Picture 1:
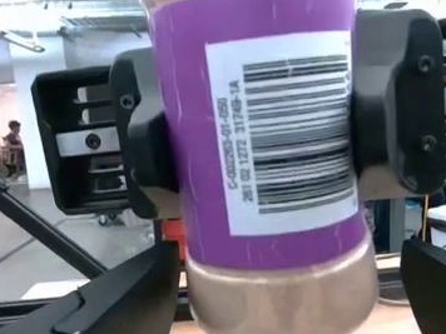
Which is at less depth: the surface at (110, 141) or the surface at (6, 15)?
the surface at (110, 141)
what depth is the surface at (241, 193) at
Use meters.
around 0.077 meters
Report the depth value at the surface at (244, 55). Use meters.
around 0.071 meters
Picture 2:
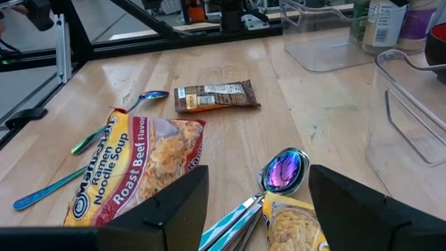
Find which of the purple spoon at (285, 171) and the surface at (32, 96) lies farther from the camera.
the surface at (32, 96)
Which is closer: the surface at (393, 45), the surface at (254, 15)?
the surface at (393, 45)
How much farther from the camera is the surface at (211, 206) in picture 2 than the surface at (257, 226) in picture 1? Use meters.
0.171 meters
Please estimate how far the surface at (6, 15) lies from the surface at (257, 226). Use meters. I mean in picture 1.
around 5.335 meters
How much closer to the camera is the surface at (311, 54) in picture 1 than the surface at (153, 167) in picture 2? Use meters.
0.159 meters
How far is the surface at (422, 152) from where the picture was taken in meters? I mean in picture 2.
around 0.260 meters
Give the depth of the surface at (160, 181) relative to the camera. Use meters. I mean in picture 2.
around 0.228 meters
